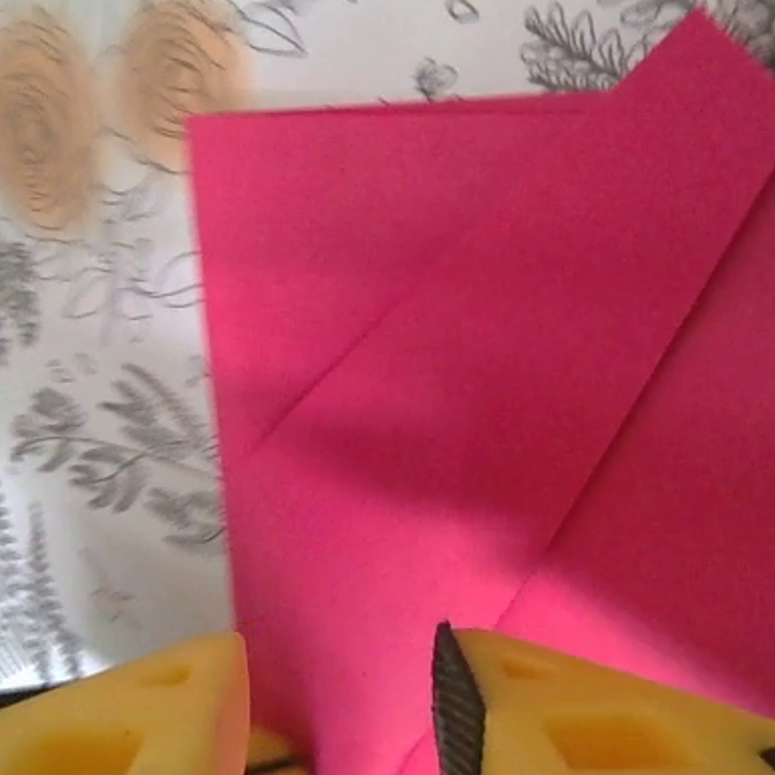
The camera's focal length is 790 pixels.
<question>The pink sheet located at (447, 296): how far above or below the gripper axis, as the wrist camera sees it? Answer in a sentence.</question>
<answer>Seen from the wrist camera, the pink sheet located at (447, 296) sits off the gripper axis vertically, at 0.037 m up.</answer>
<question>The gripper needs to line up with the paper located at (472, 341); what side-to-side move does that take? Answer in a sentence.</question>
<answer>To line the gripper up with the paper located at (472, 341), it needs to move 0.016 m right.</answer>
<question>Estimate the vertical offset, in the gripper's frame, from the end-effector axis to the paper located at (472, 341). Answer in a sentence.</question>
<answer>The gripper's vertical error to the paper located at (472, 341), expressed in its own frame, is 0.032 m up.</answer>
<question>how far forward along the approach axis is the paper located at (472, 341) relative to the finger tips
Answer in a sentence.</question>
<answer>The axial distance from the jaws to the paper located at (472, 341) is 0.023 m.</answer>
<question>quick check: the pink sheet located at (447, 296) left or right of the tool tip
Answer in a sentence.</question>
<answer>Relative to the end effector, the pink sheet located at (447, 296) falls on the right.</answer>
